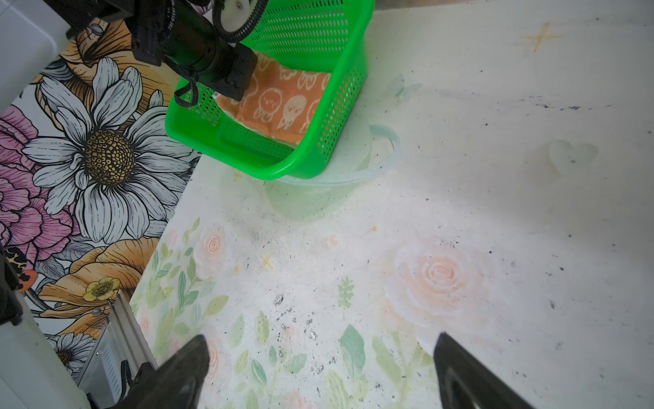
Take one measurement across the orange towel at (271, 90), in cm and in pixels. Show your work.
Real span ≈ 12.0 cm
Edge pixels: (254, 130), (282, 66)
Span in the image = sqrt((282 - 254)^2 + (130 - 66)^2) = 70 px
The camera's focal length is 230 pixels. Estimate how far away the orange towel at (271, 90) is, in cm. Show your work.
Depth = focal length * real span / span in the image = 230 * 12.0 / 70 = 39.4 cm
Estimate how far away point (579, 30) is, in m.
0.238
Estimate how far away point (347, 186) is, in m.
0.325
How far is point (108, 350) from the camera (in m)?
0.519
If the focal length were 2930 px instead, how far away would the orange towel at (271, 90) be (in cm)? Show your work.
Depth = focal length * real span / span in the image = 2930 * 12.0 / 70 = 502.3 cm
